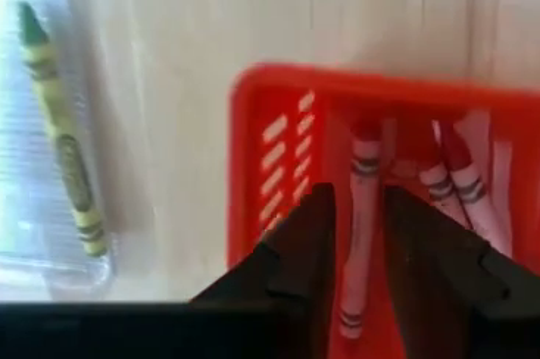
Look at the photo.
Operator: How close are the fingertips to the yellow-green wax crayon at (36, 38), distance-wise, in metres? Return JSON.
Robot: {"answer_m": 0.120}
